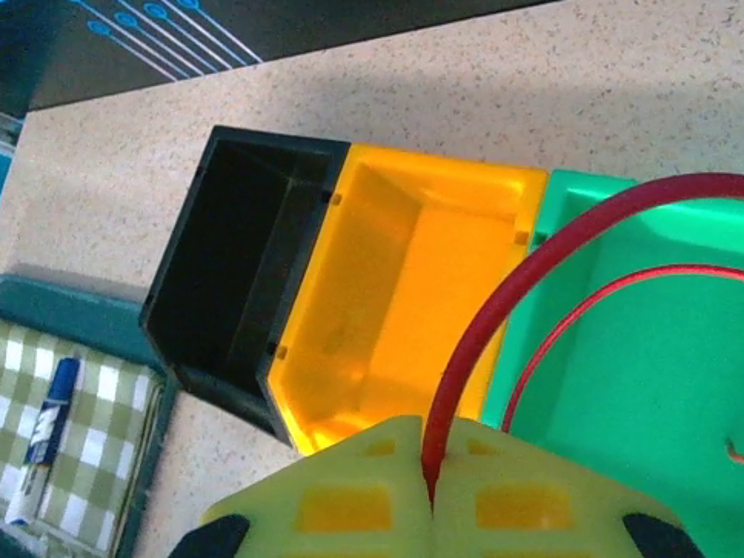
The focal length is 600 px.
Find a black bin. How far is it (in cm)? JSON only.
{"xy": [219, 302], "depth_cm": 42.3}
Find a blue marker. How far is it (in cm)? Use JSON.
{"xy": [25, 504], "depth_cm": 46.9}
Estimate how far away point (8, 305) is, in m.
0.583
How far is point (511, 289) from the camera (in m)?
0.073
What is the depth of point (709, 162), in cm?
32.7
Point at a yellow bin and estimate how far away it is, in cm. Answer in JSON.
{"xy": [425, 232], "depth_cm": 39.3}
